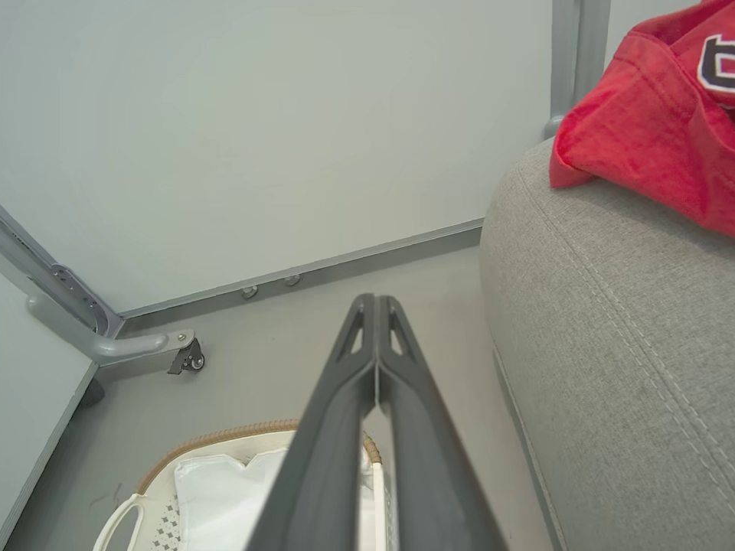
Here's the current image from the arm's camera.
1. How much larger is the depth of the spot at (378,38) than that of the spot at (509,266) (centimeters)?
18.6 centimeters
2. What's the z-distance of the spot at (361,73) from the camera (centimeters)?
54.3 centimeters
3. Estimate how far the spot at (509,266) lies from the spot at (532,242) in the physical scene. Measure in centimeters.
3.4 centimeters
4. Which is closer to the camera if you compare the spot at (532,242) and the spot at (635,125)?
the spot at (635,125)
